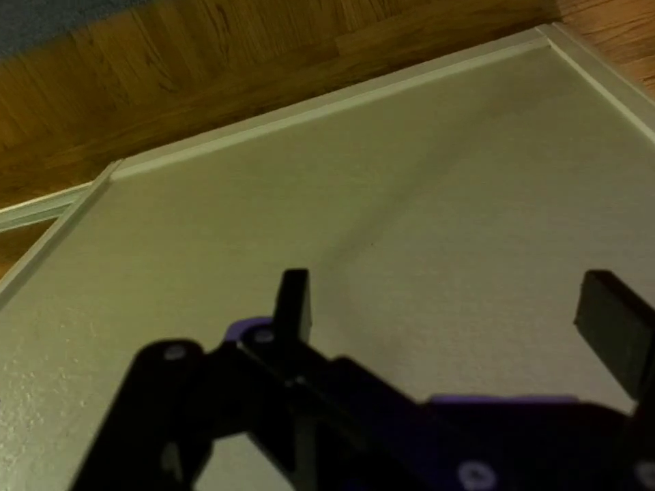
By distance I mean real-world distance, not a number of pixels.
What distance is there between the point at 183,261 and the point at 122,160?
745mm

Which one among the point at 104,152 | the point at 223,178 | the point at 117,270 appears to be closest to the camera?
the point at 117,270

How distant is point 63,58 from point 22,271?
0.633m

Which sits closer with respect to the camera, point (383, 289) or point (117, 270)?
point (383, 289)

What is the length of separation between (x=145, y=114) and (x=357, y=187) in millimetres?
846

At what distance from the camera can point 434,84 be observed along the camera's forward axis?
1.204m

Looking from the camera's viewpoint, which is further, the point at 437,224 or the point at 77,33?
the point at 77,33

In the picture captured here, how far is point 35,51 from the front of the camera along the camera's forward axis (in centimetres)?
140.1

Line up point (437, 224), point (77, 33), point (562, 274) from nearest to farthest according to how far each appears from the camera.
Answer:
point (562, 274) → point (437, 224) → point (77, 33)

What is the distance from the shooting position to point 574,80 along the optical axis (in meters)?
0.979

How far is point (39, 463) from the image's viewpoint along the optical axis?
0.651 m

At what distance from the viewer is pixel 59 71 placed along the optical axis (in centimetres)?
143.3

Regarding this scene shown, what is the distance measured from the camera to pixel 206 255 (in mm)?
930

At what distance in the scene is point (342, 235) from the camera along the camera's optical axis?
817mm

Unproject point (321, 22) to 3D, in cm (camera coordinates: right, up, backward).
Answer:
(-1.4, 56.1, -126.6)

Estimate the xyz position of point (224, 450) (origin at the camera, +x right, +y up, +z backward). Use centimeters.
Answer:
(-11.2, -22.4, -55.3)

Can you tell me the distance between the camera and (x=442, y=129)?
3.272 ft

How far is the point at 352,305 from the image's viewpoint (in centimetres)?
67.3

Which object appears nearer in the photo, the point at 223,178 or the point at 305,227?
the point at 305,227

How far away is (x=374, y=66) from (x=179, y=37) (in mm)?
516

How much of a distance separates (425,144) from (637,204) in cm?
42.0

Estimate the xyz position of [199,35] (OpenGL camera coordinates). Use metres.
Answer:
(-0.331, 0.548, -1.325)

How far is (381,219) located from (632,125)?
43.3 centimetres
